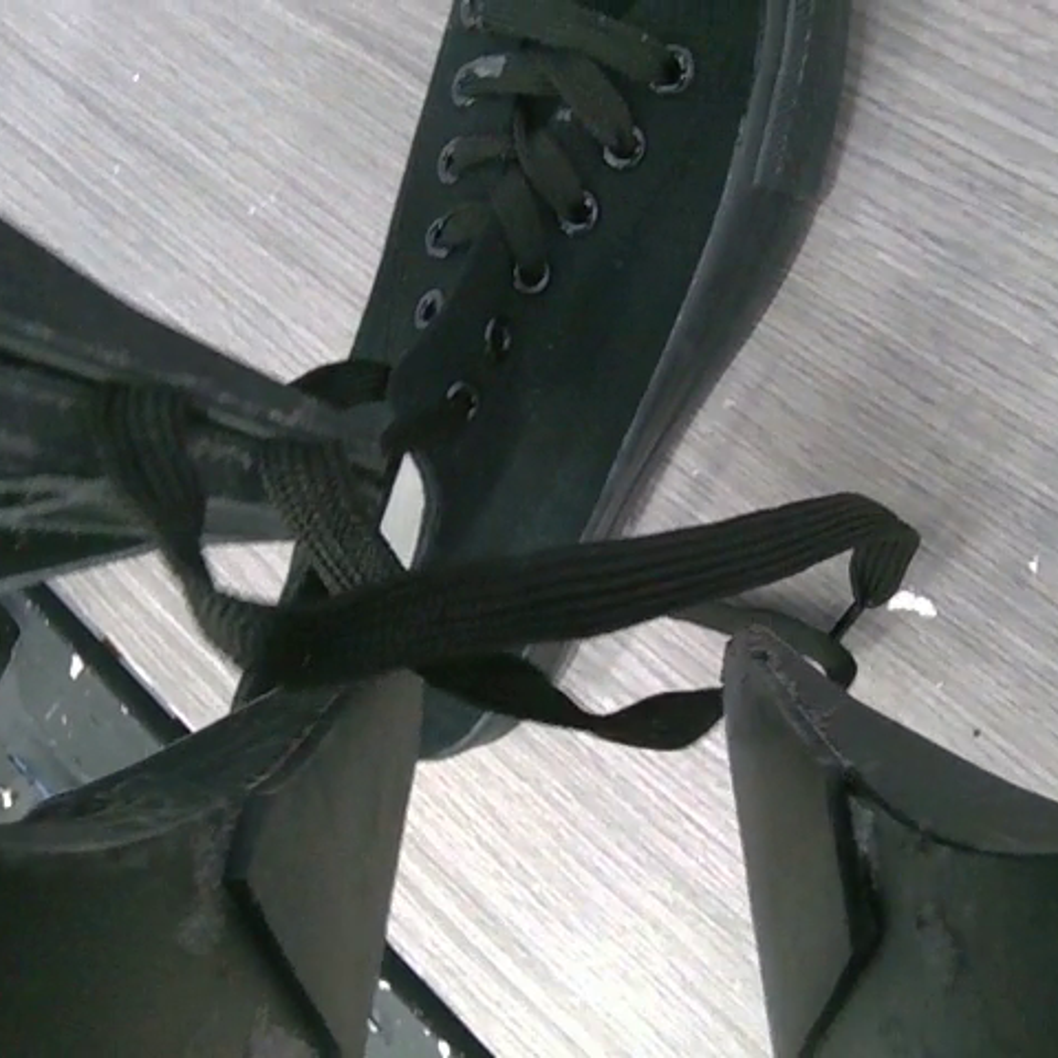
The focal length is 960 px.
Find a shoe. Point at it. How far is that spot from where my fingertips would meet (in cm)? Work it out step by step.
Where the fingertips would meet: pixel (569, 640), depth ≈ 14.9 cm
Shoe: pixel (620, 155), depth ≈ 19.5 cm
Ahead = object depth − fingertip depth = 19.5 − 14.9 = 4.6 cm
Right of the fingertips ≈ 0.9 cm
Down from the fingertips ≈ -9.4 cm
Total distance = √(ahead² + right² + down²) = √(4.6² + 0.9² + (-9.4)²) = 10.5 cm
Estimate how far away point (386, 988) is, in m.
0.31
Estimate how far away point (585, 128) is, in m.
0.19
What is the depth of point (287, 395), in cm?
12.4
